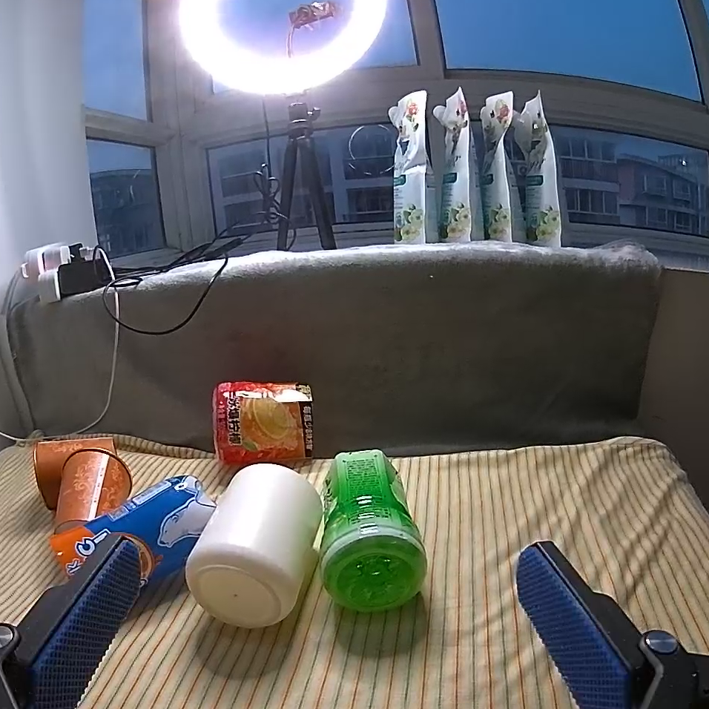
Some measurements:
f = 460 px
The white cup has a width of 7.0 cm.
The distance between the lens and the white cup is 24.4 cm.
